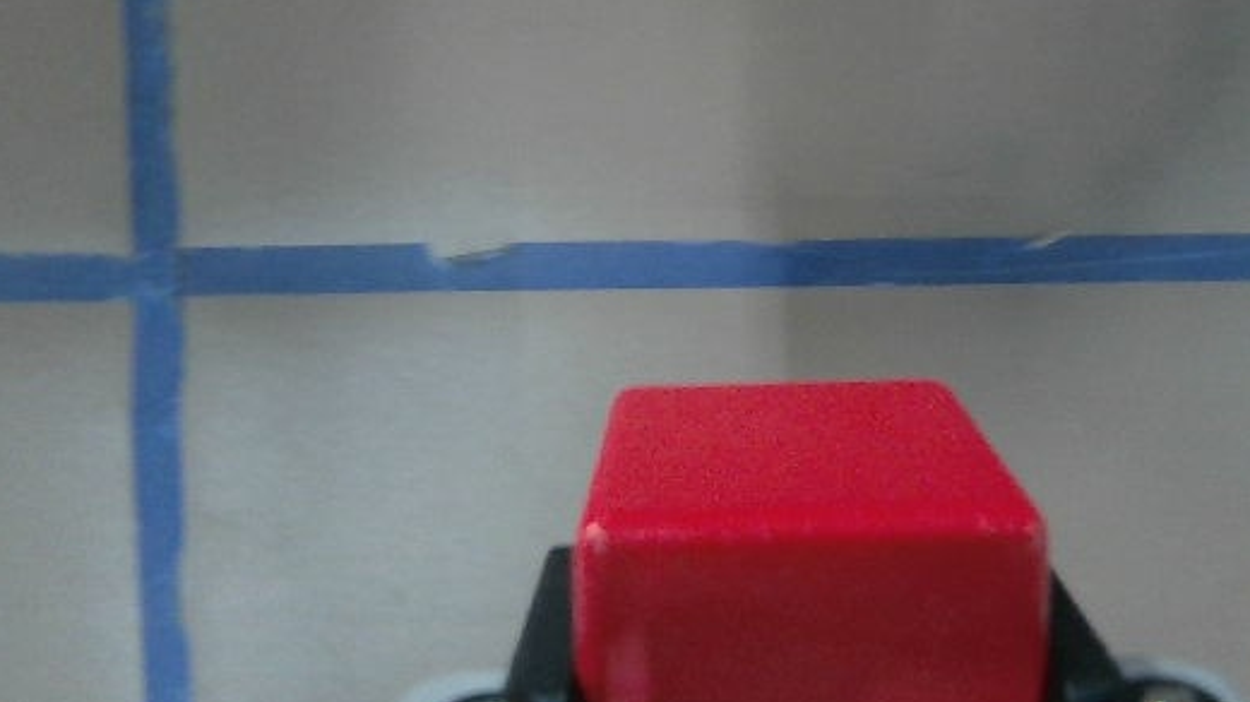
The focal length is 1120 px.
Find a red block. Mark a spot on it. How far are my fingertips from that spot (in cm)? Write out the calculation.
Where the fingertips would meet: pixel (789, 602), depth ~ 16.0 cm
Red block: pixel (811, 570), depth ~ 11.8 cm
Forward = object depth - fingertip depth = 11.8 - 16.0 = -4.2 cm
Right of the fingertips ~ -0.1 cm
Down from the fingertips ~ -1.8 cm
Straight-line distance = sqrt(forward**2 + right**2 + down**2) = sqrt((-4.2)**2 + (-0.1)**2 + (-1.8)**2) = 4.6 cm
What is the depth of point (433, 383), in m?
0.231
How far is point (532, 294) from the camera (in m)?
0.229
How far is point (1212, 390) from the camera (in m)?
0.236
